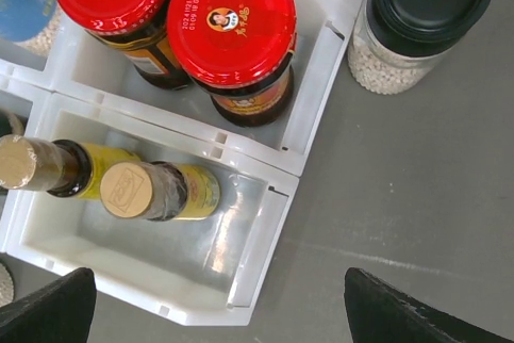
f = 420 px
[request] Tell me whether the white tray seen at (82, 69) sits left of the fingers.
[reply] Yes.
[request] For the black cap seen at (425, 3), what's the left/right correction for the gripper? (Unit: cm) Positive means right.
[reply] 10.9
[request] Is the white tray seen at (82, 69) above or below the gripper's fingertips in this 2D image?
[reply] Above.
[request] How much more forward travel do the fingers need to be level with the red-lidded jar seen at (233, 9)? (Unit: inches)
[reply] 5.3
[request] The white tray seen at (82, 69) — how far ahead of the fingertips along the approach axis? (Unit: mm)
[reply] 190
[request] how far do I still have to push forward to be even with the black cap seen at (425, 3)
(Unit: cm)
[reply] 15.0
